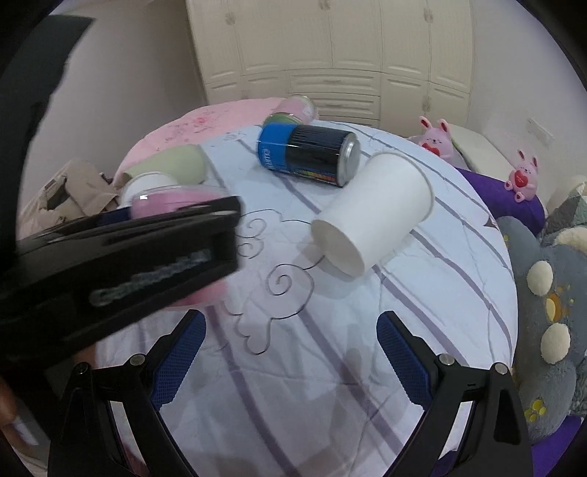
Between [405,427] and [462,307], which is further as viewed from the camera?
[462,307]

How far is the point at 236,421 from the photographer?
0.345ft

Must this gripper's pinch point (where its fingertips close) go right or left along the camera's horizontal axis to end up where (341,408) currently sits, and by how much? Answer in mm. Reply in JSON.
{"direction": "right", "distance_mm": 29}

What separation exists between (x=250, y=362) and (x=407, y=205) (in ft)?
0.494

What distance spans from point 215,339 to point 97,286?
122mm

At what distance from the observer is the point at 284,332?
0.144m

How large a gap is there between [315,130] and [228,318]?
206mm

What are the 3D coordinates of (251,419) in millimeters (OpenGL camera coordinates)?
(-23, -100, -106)

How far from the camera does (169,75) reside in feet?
6.584

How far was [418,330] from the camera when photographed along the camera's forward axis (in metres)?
0.129

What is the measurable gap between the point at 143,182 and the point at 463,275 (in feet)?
1.005

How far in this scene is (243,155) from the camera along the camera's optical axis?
0.323 meters

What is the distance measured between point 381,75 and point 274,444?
2010mm

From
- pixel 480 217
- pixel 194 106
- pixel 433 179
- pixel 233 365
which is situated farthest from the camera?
pixel 194 106

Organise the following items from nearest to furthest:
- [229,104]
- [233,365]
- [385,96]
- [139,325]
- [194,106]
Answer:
[233,365] → [139,325] → [229,104] → [385,96] → [194,106]

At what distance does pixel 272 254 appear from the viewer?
19.0cm

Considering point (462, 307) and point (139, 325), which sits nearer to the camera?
point (462, 307)

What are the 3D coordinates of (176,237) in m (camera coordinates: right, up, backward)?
(-0.030, 0.004, -0.055)

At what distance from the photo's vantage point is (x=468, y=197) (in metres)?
0.215

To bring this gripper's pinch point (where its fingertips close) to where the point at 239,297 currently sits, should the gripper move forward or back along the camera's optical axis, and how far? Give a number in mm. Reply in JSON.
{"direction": "forward", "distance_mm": 37}

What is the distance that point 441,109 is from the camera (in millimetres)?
1263

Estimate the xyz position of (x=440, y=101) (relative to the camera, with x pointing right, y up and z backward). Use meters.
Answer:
(1.215, 1.213, -1.213)

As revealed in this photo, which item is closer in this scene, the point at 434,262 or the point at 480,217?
the point at 434,262

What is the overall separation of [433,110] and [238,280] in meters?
2.030

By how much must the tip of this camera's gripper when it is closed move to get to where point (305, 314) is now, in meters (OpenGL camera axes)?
(0.010, -0.007, -0.022)

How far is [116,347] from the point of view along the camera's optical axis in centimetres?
13.8

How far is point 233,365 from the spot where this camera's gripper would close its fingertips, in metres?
0.053
